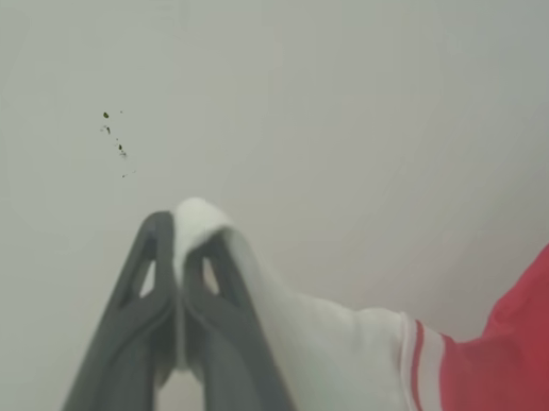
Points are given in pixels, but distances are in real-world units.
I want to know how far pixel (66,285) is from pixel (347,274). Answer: 222 mm
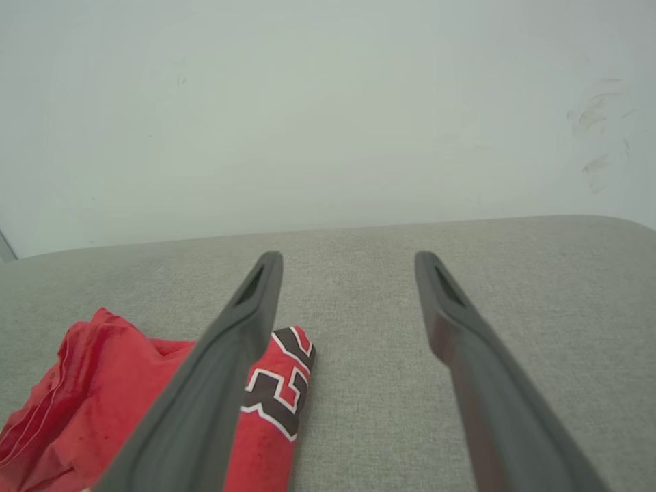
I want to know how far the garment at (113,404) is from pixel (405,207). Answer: 570 mm
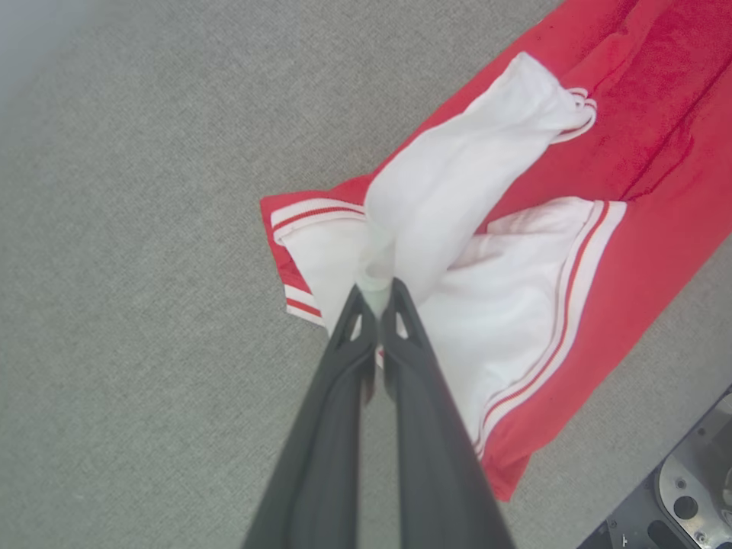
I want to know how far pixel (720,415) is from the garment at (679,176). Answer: 376 mm
